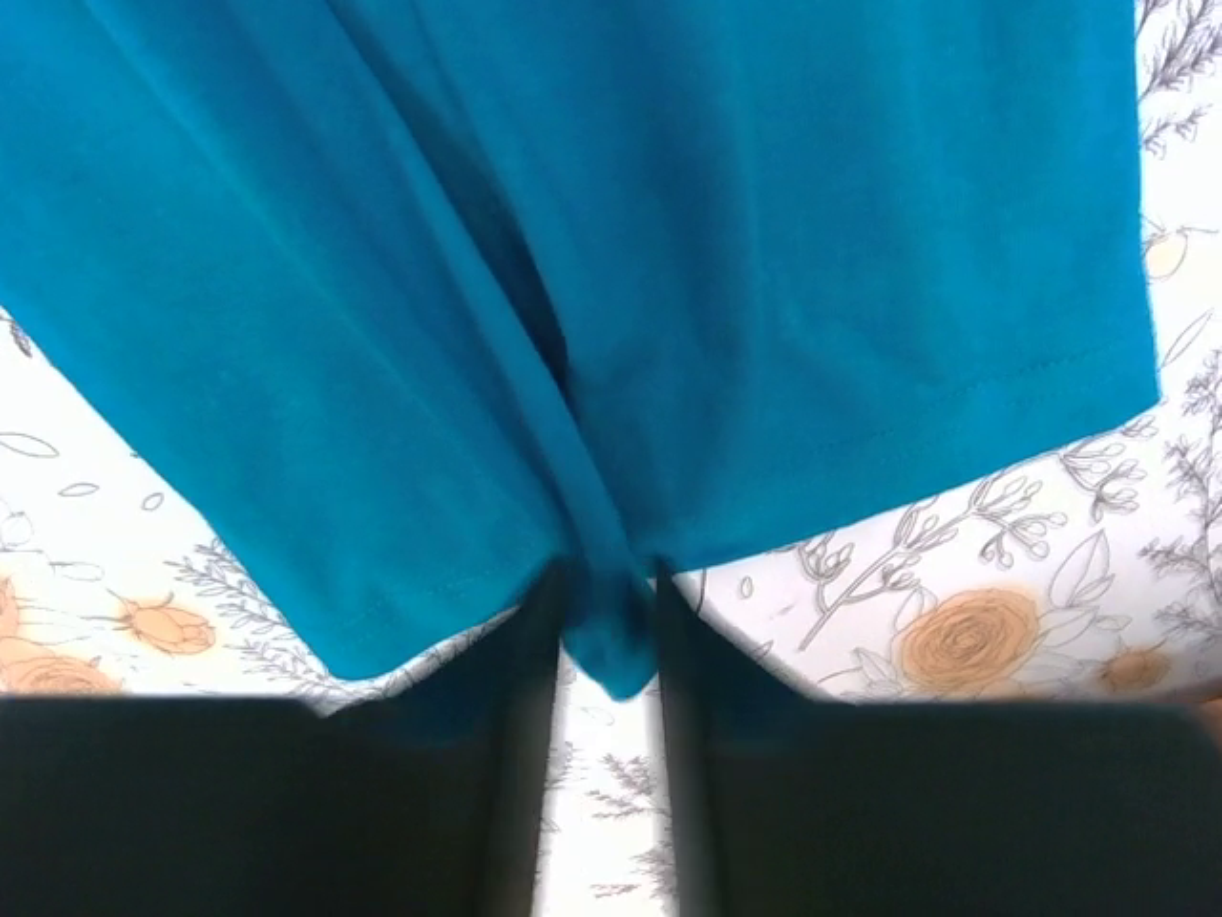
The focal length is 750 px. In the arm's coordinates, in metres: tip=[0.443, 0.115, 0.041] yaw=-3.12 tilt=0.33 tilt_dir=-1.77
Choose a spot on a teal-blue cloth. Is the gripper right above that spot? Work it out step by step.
Teal-blue cloth: at (455, 291)
Spot straight below the gripper: (604, 561)
Offset right in the picture ≈ -0.025 m
Offset up in the picture ≈ 0.052 m
Picture right, in the arm's axes = (cos(yaw), sin(yaw)) = (cos(-3.12), sin(-3.12)) = (-1.000, -0.022)
Picture up, in the arm's axes = (-sin(yaw), cos(yaw)) = (0.022, -1.000)
Move = offset right × picture right + offset up × picture up = -0.025 × (-1.000, -0.022) + 0.052 × (0.022, -1.000) = (0.026, -0.051) m
New position = tip + move = (0.443, 0.115) + (0.026, -0.051) = (0.469, 0.064) m
Length of the move = √(0.026² + (-0.051)²) = 0.057 m
Lined up (within 0.02 m)? 0.057 ≥ 0.02, so no
